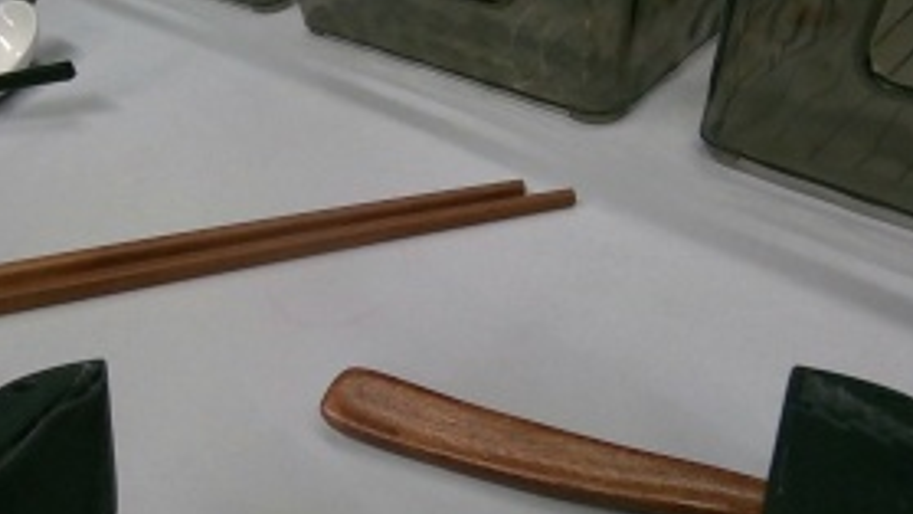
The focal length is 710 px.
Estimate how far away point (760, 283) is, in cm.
16.7
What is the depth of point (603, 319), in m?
0.168
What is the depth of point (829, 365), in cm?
14.9
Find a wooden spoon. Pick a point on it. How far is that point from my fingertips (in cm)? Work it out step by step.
Where the fingertips would meet: at (421, 375), depth ~ 11.2 cm
Wooden spoon: at (541, 450), depth ~ 14.2 cm
Ahead = object depth - fingertip depth = 14.2 - 11.2 = 3.0 cm
Right of the fingertips ~ 2.6 cm
Down from the fingertips ~ 1.7 cm
Distance = sqrt(ahead**2 + right**2 + down**2) = sqrt(3.0**2 + 2.6**2 + 1.7**2) = 4.3 cm
